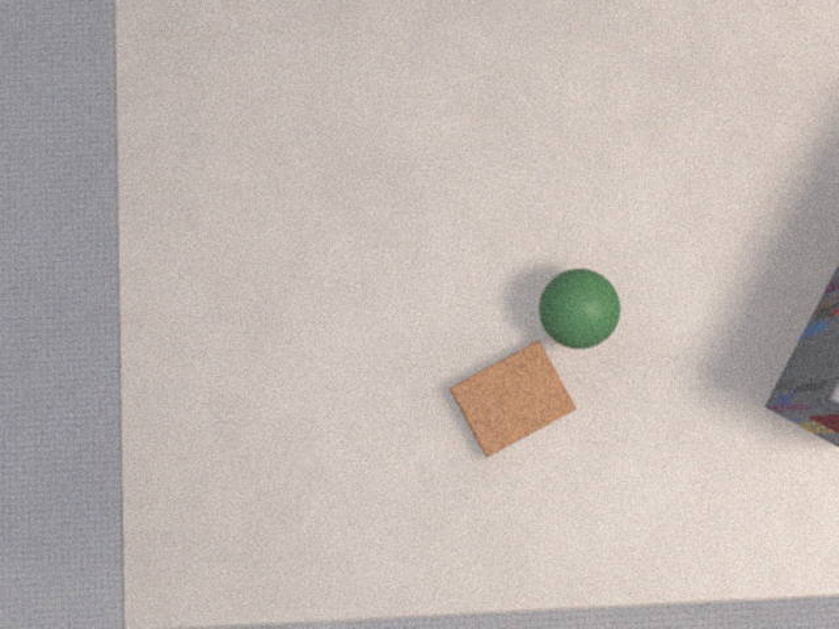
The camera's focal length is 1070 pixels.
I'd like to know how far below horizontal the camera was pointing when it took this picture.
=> approximately 83°
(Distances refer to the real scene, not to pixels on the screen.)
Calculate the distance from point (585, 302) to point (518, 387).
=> approximately 6.2 centimeters
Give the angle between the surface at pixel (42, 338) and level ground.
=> approximately 0°
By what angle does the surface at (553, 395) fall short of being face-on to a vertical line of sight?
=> approximately 0°
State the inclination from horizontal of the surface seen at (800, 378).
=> approximately 90°
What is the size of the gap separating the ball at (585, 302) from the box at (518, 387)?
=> approximately 0.7 centimeters
